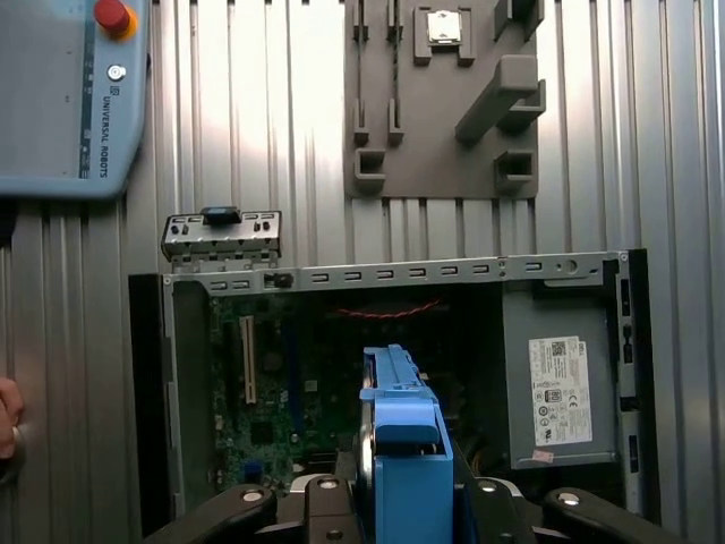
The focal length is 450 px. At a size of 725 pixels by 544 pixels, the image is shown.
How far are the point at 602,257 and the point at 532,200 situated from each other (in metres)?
0.191

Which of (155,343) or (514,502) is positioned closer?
(514,502)

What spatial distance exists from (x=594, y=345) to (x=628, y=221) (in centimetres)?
23.5

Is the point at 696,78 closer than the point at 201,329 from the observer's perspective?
No

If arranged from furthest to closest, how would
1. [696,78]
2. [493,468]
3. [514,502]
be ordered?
1. [696,78]
2. [493,468]
3. [514,502]

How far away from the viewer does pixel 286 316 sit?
45.6 cm

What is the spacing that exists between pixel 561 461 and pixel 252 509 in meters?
0.294

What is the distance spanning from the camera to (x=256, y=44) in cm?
48.0

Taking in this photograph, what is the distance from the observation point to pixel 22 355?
1.521ft

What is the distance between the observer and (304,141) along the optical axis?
0.479m

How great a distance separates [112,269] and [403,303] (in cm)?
30.7

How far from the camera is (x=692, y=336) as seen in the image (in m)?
0.491

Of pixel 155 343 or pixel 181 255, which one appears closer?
pixel 155 343

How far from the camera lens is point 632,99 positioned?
495 millimetres

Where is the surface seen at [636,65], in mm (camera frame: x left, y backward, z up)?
(-307, -496, 238)

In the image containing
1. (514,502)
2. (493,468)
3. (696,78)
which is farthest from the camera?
(696,78)

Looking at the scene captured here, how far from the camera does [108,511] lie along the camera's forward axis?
18.31 inches

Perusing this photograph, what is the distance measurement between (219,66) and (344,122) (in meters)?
0.148

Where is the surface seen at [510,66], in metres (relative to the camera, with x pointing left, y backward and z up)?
(-0.113, -0.340, 0.161)

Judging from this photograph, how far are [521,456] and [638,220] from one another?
0.319m

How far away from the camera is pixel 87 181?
1.425 ft

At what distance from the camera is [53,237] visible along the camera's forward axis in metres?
0.466

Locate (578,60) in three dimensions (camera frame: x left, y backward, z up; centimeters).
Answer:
(-24.0, -49.3, 24.1)
